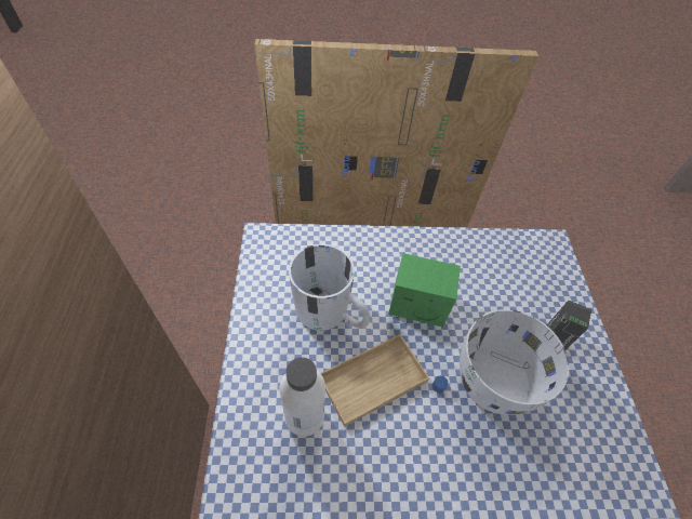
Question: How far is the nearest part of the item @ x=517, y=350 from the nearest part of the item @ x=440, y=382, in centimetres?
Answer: Approximately 1.7 centimetres.

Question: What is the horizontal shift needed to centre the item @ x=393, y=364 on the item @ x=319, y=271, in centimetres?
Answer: Approximately 12.7 centimetres.

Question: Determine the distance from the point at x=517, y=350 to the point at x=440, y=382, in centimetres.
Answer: Approximately 11.9 centimetres.

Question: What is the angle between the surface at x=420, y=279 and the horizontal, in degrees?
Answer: Approximately 0°.

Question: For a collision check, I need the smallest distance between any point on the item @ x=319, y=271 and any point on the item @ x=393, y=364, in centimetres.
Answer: Approximately 2.9 centimetres.

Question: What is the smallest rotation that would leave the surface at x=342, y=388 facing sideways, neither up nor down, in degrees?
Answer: Approximately 90°.

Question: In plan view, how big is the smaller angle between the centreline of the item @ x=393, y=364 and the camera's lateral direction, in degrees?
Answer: Approximately 28°.

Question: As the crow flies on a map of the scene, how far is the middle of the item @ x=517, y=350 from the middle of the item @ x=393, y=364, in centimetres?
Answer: Approximately 16.1 centimetres.

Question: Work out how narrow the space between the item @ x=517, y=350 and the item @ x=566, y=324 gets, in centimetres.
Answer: Approximately 3.2 centimetres.

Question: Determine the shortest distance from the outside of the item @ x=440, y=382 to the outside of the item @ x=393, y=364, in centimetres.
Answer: Approximately 0.6 centimetres.

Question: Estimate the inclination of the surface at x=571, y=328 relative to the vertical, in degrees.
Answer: Approximately 1°.

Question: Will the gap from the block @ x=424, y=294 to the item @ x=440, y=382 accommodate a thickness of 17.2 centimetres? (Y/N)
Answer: N.

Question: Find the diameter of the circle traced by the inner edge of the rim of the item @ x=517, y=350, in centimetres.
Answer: Approximately 11.5 centimetres.

